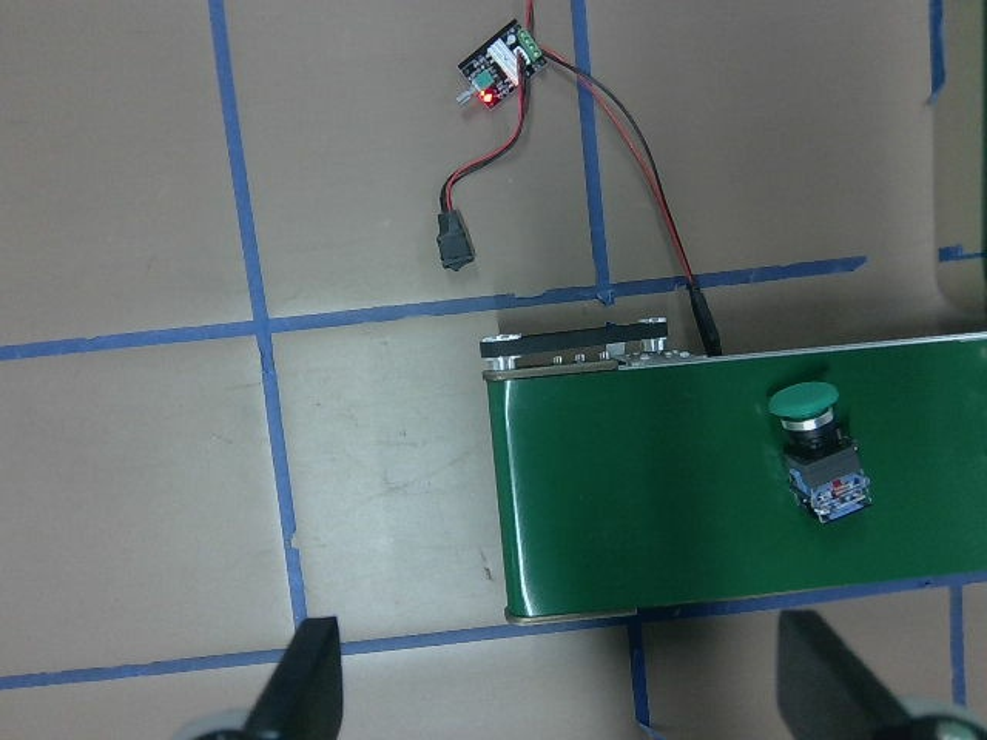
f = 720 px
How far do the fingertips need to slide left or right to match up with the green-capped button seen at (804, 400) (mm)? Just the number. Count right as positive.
+168
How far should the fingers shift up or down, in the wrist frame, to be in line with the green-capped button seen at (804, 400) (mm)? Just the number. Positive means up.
+11
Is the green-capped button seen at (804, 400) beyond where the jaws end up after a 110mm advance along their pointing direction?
yes
